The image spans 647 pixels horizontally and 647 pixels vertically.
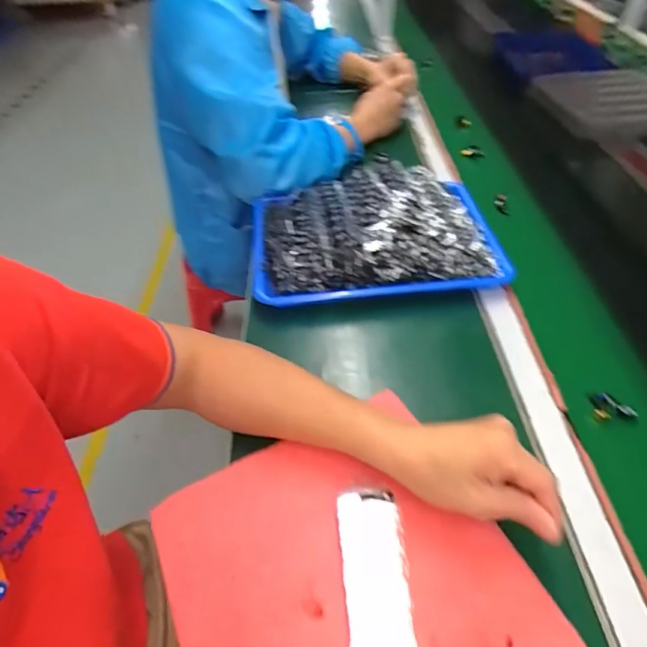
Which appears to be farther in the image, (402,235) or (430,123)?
(430,123)

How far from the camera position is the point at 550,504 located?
328mm

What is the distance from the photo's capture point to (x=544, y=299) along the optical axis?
79.3 centimetres

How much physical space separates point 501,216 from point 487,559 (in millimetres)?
576

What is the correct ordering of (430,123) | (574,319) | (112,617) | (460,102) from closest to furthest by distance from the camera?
(112,617)
(574,319)
(430,123)
(460,102)

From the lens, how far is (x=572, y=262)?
0.750 metres

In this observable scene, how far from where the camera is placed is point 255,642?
1.086ft

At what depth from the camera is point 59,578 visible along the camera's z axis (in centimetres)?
31.9

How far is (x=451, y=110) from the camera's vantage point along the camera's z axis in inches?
40.59

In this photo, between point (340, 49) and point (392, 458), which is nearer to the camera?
point (392, 458)

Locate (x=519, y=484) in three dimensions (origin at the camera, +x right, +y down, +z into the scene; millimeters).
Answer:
(147, 120, 333)

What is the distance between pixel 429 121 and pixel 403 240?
0.531 metres

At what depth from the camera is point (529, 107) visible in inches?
53.37

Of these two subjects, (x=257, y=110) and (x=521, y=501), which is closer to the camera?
(x=521, y=501)

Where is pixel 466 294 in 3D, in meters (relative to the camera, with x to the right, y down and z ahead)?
(0.185, -0.037, 0.573)

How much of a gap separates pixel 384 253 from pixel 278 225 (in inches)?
7.02

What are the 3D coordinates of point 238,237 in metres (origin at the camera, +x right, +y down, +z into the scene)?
(-0.178, -0.179, 0.932)

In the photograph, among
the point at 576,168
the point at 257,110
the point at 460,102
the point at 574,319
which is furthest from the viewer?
the point at 576,168

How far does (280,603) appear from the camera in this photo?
34.8cm

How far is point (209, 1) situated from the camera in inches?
26.33

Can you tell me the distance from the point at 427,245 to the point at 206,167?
0.474 m

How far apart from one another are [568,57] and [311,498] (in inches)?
59.46

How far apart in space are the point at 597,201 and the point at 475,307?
1.437 meters
